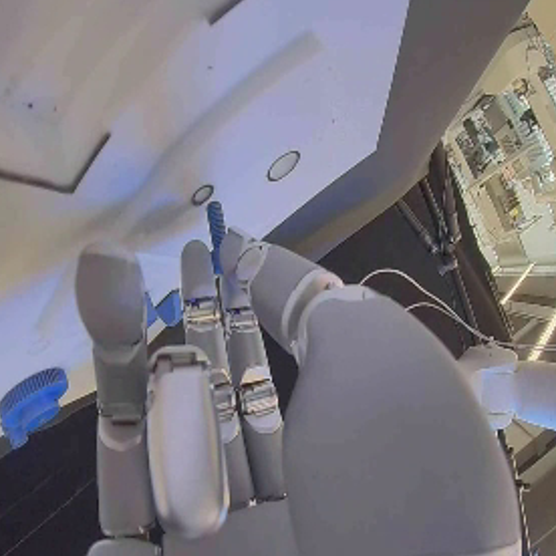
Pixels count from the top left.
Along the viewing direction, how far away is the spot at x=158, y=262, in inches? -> 6.2 in from the camera.
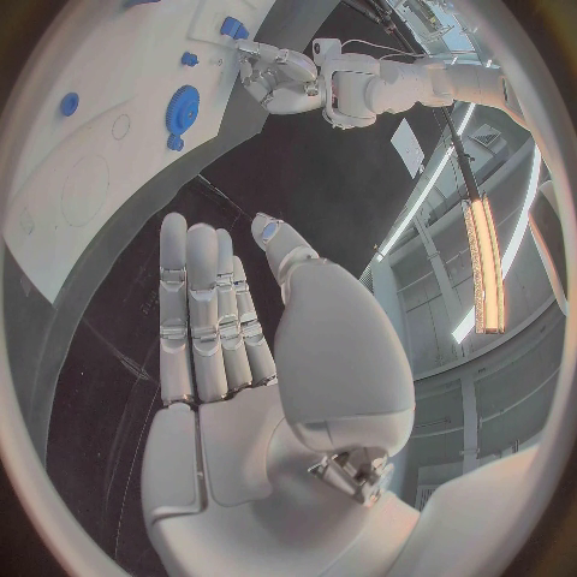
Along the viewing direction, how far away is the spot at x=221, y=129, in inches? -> 11.6 in from the camera.
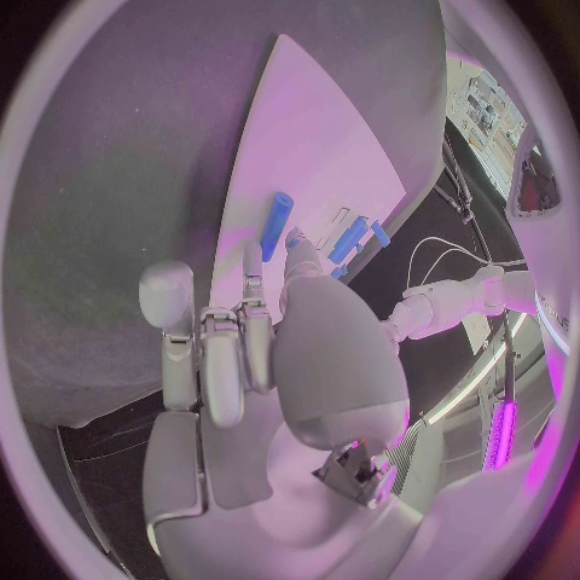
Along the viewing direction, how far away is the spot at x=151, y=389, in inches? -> 9.9 in from the camera.
